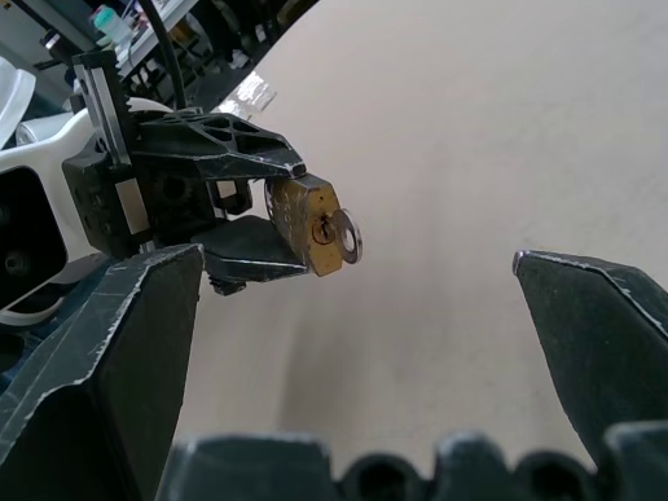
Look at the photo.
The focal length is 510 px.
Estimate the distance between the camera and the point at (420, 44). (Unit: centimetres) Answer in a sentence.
The depth is 37.3 cm.
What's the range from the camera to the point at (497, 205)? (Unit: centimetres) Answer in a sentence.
I'd say 23.3 cm.
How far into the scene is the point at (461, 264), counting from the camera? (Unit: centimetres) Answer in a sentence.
That's 22.5 cm.
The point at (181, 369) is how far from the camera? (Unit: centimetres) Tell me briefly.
8.8 cm, roughly.
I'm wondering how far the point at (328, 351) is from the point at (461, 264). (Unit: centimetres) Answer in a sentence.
I'd say 7.5 cm.
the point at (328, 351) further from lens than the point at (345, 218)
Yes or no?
yes
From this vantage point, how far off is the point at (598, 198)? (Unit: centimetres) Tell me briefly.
Looks like 20.2 cm.
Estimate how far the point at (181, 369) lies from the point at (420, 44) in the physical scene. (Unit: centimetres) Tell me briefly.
Roughly 34.5 cm.
